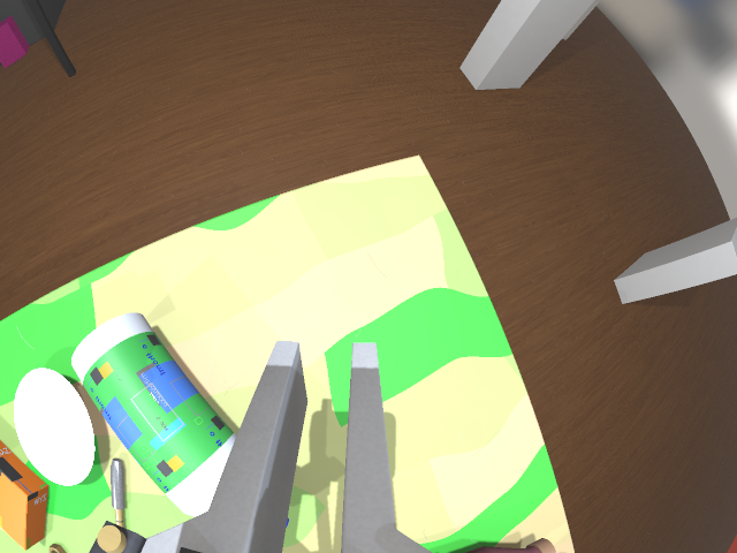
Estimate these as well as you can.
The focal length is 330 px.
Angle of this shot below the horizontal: 72 degrees
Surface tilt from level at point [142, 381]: 32 degrees
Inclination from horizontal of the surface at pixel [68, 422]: 0 degrees
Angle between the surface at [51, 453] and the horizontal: 39 degrees
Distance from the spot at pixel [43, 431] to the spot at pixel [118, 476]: 8 centimetres
